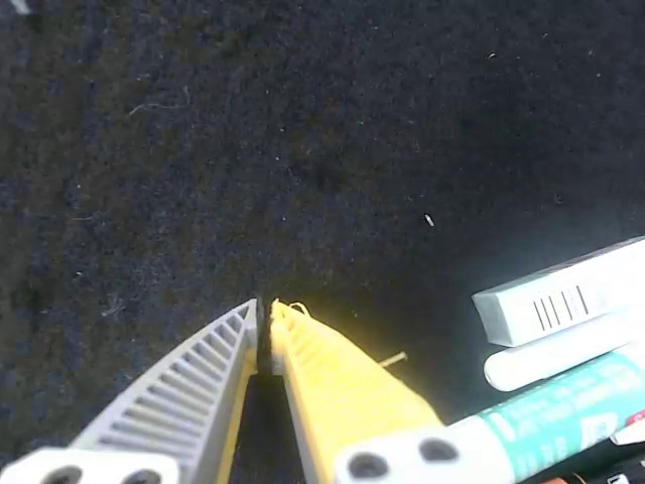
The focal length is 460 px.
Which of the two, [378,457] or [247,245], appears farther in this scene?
[247,245]

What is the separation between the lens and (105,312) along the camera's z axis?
14.9cm

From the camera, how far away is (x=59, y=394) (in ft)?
0.476

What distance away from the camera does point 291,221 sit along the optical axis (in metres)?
0.155

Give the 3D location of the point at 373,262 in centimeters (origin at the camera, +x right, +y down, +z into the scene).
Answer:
(2.1, 0.9, 15.6)

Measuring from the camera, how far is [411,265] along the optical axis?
6.18 inches

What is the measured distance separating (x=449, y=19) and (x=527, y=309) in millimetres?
106

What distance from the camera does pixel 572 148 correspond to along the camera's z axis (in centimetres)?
16.4

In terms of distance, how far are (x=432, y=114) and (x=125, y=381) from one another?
13.7 cm

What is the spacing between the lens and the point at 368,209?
0.158 meters

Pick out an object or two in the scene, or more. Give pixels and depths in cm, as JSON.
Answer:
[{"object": "white bar", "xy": [565, 296], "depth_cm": 14.7}, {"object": "green-labelled tube", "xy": [569, 424], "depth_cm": 13.9}, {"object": "bench cloth", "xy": [303, 132], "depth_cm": 15.8}]

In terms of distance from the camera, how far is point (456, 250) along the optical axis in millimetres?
158

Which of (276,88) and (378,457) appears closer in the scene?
(378,457)

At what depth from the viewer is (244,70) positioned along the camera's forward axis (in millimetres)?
159

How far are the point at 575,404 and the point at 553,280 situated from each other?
0.038m

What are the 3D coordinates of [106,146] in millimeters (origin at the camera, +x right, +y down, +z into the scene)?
(-68, -30, 153)

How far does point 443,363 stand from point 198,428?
0.310ft
